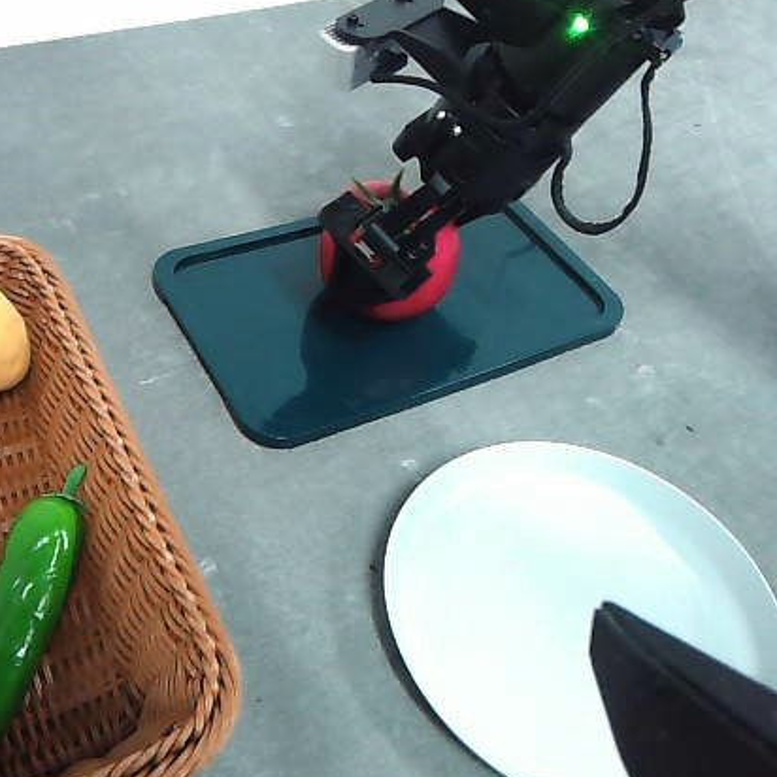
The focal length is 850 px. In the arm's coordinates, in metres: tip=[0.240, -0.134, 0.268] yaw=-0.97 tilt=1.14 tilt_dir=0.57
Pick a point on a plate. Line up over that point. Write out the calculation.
Plate: pixel (517, 536)
Going straight down, the gripper lands: below the image
Gap right in the image ≈ 0.135 m
Gap up in the image ≈ 0.196 m
Image right, in the arm's axes = (cos(yaw), sin(yaw)) = (cos(-0.97), sin(-0.97)) = (0.565, -0.825)
Image up, in the arm's axes = (-sin(yaw), cos(yaw)) = (0.825, 0.565)
Move = gap right × image right + gap up × image up = 0.135 × (0.565, -0.825) + 0.196 × (0.825, 0.565) = (0.238, -0.001) m
New position = tip + move = (0.240, -0.134) + (0.238, -0.001) = (0.478, -0.135) m
Distance to move = √(0.238² + (-0.001)²) = 0.238 m
Lined up already (within 0.02 m)? 0.238 ≥ 0.02, so no
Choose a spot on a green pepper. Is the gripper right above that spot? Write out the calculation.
Green pepper: pixel (31, 583)
Going straight down, the gripper lands: below the image
Gap right in the image ≈ -0.088 m
Gap up in the image ≈ 0.133 m
Image right, in the arm's axes = (cos(yaw), sin(yaw)) = (cos(-0.97), sin(-0.97)) = (0.565, -0.825)
Image up, in the arm's axes = (-sin(yaw), cos(yaw)) = (0.825, 0.565)
Move = gap right × image right + gap up × image up = -0.088 × (0.565, -0.825) + 0.133 × (0.825, 0.565) = (0.060, 0.148) m
New position = tip + move = (0.240, -0.134) + (0.060, 0.148) = (0.300, 0.014) m
Distance to move = √(0.060² + 0.148²) = 0.160 m
Lined up (within 0.02 m)? 0.160 ≥ 0.02, so no
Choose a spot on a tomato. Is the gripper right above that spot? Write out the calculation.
Tomato: pixel (442, 264)
Going straight down, the gripper lands: below the image
Gap right in the image ≈ 0.105 m
Gap up in the image ≈ 0.345 m
Image right, in the arm's axes = (cos(yaw), sin(yaw)) = (cos(-0.97), sin(-0.97)) = (0.565, -0.825)
Image up, in the arm's axes = (-sin(yaw), cos(yaw)) = (0.825, 0.565)
Move = gap right × image right + gap up × image up = 0.105 × (0.565, -0.825) + 0.345 × (0.825, 0.565) = (0.344, 0.108) m
New position = tip + move = (0.240, -0.134) + (0.344, 0.108) = (0.584, -0.026) m
Distance to move = √(0.344² + 0.108²) = 0.361 m
Lined up (within 0.02 m)? 0.361 ≥ 0.02, so no
